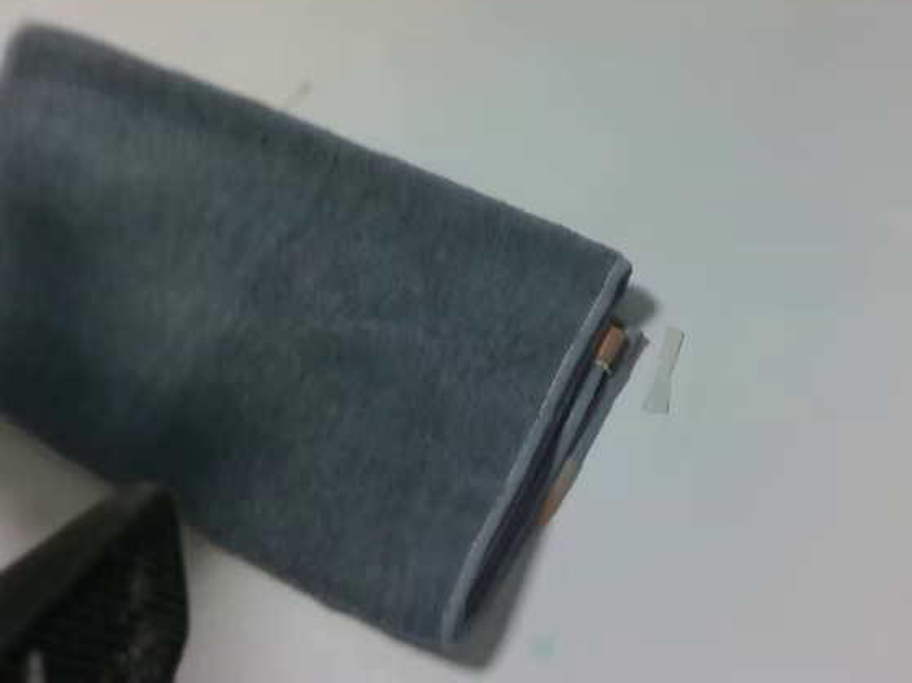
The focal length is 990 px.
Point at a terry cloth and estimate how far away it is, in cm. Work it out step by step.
Position in the image: (267, 319)
Edges: (189, 521), (344, 141)
Apparent size = sqrt((344 - 189)**2 + (521 - 141)**2) = 410 px
Actual size ~ 18.3 cm
Depth = focal length * actual size / apparent size = 990 * 18.3 / 410 = 44.2 cm
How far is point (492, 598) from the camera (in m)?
0.391
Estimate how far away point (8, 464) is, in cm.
42.2
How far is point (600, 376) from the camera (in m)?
0.427
